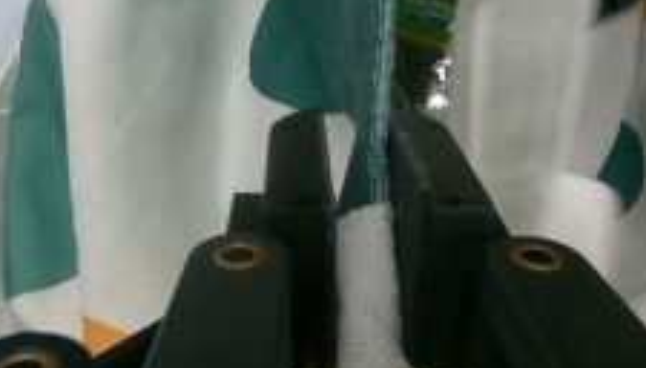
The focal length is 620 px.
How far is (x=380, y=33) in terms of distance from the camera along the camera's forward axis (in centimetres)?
10.6

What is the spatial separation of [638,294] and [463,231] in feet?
0.503

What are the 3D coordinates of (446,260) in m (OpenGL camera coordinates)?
(0.016, -0.010, -0.082)

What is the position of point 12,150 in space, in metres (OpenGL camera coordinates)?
(-0.103, 0.011, -0.204)

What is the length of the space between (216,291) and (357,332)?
0.027 m

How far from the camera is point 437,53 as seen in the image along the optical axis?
233 mm

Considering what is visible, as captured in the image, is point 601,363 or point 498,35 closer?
point 601,363

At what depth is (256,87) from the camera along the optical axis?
232 millimetres

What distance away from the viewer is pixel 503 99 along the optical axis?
0.479ft

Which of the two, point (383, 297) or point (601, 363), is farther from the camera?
point (383, 297)

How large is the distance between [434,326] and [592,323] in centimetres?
2.4

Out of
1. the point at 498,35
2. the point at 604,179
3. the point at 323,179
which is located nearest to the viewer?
the point at 323,179

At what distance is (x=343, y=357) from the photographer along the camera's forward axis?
88mm

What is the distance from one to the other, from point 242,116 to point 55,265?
3.22 inches

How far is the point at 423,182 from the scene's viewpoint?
0.088 meters

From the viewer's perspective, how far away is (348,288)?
0.092 m

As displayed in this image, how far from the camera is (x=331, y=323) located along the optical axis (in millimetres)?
87

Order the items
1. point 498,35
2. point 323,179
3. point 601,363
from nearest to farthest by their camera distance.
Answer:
point 601,363 → point 323,179 → point 498,35

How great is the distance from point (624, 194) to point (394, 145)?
161mm

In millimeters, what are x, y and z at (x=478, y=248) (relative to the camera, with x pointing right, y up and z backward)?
(20, -8, -82)

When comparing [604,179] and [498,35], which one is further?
[604,179]

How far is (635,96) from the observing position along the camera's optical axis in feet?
0.797

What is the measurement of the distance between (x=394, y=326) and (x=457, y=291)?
12 millimetres
